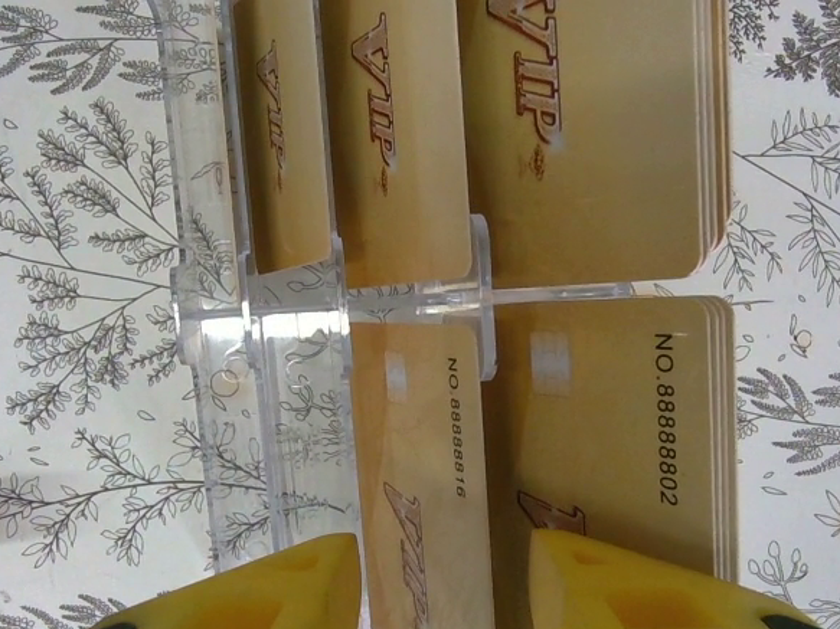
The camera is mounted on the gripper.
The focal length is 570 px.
Seen from the camera, in which direction would pushing the gold credit card near (281, 94) sideways first bring it nearer to the tan credit card near (415, 370): left or right? Answer in JSON. -> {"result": "right"}
Measuring distance in pixels from the image's bottom edge, which of the gold credit card near (281, 94) or the tan credit card near (415, 370) is closer? Answer in JSON. -> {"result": "the tan credit card"}
An arm moving in from the image's right side grabs the first object it reaches horizontally. Which is it, the tan credit card near (415, 370) or the gold credit card near (281, 94)? Answer in JSON. -> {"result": "the tan credit card"}
